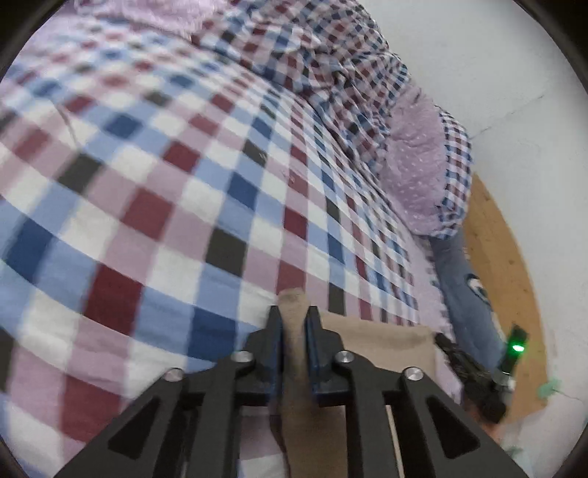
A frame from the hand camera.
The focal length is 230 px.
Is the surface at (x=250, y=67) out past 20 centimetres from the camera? yes
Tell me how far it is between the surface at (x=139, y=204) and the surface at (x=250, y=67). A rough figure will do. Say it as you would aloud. thirty-four centimetres
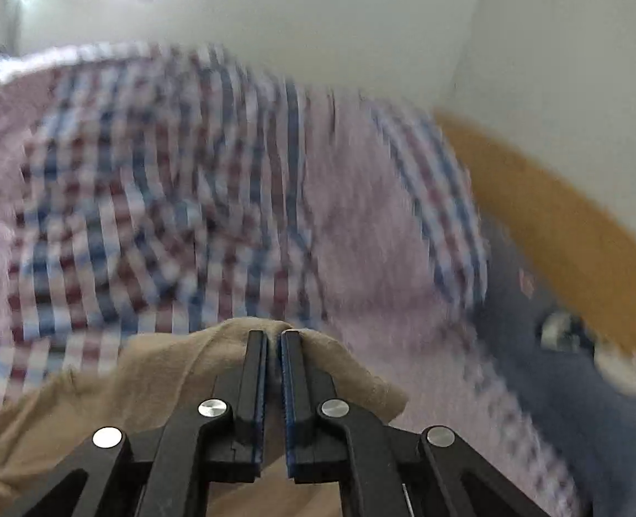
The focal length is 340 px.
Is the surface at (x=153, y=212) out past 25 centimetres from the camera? yes
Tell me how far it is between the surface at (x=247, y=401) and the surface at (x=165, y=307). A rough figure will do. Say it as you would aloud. forty-four centimetres
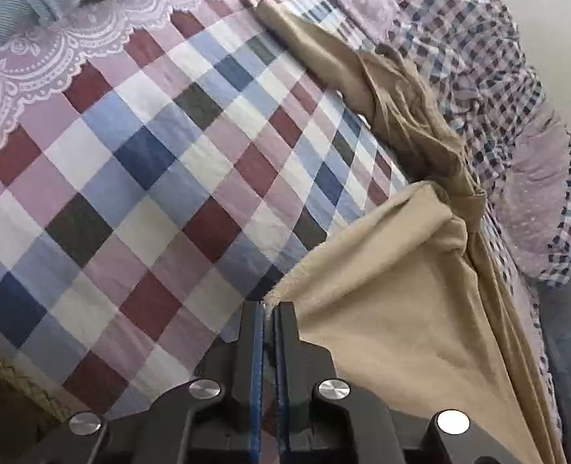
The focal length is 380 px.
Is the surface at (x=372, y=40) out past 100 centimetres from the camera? no
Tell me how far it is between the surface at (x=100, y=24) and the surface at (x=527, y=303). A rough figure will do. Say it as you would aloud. one hundred five centimetres
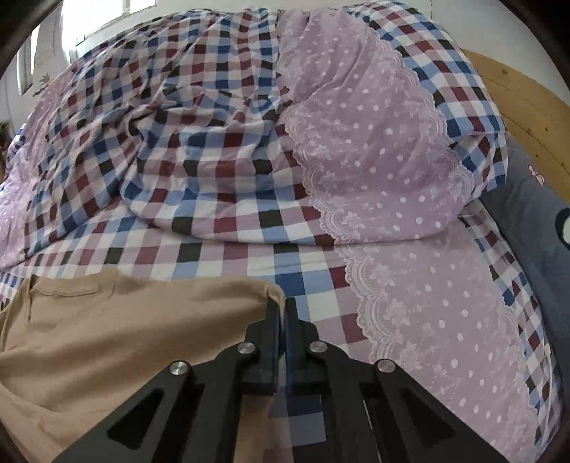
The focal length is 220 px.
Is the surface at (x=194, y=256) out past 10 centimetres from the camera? yes
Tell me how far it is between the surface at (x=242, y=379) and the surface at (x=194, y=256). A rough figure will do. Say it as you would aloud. seventeen centimetres
